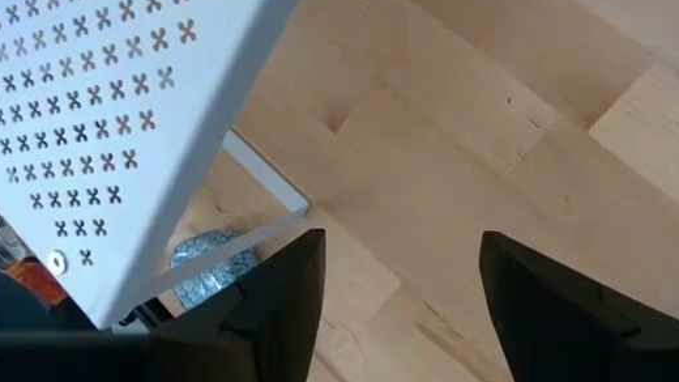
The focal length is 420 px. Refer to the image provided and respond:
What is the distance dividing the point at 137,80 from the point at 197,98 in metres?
0.025

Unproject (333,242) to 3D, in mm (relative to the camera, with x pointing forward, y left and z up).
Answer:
(297, 4, -35)

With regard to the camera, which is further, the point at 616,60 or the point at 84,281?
the point at 616,60

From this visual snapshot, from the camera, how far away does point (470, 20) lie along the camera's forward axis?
22.9cm

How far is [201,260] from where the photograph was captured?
210 millimetres

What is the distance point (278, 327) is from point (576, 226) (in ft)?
0.686

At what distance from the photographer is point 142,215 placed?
0.145m

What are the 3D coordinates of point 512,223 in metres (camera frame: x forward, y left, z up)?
(0.240, -0.100, -0.018)

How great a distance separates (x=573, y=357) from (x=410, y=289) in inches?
8.49

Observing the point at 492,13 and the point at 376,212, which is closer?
the point at 492,13

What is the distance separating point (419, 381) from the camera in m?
0.288

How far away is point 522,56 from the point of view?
220 mm

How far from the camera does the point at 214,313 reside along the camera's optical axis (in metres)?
0.066

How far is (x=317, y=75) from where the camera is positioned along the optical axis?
278 millimetres

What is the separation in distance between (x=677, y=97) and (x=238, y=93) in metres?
0.205

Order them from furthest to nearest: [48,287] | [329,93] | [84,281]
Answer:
[48,287]
[329,93]
[84,281]

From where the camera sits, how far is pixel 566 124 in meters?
0.217

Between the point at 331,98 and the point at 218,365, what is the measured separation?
0.793ft

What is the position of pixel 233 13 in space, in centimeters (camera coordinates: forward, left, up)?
(11.3, 2.8, 4.7)

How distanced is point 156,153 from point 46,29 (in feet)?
0.202

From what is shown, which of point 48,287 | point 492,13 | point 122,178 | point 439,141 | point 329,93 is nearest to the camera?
point 122,178

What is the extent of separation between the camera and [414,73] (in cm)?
24.9

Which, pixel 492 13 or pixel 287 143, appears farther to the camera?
pixel 287 143
